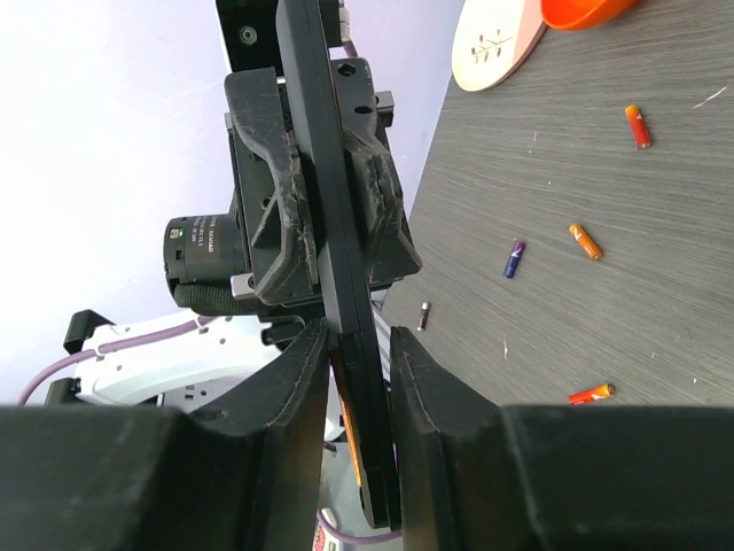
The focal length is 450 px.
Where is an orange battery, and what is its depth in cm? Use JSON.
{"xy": [579, 234], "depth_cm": 42.1}
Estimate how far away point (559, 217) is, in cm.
45.9
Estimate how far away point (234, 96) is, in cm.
18.1
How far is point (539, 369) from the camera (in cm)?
45.2
